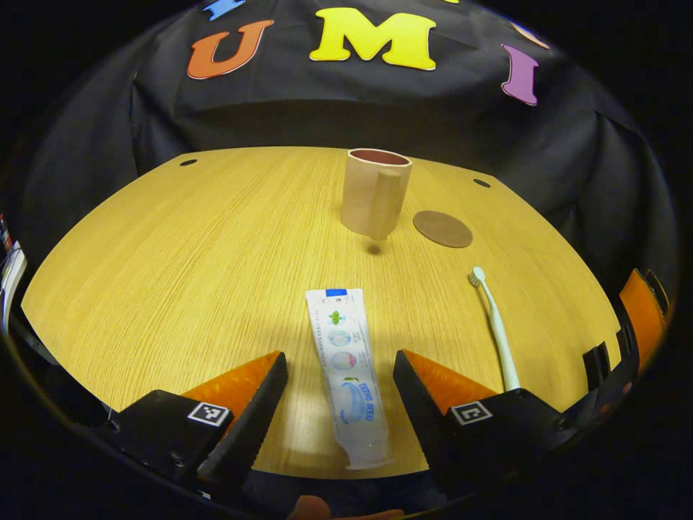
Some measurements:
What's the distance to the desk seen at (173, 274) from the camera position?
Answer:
0.193 metres
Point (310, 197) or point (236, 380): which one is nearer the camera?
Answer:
Point (236, 380)
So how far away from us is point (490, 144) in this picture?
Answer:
0.558 metres
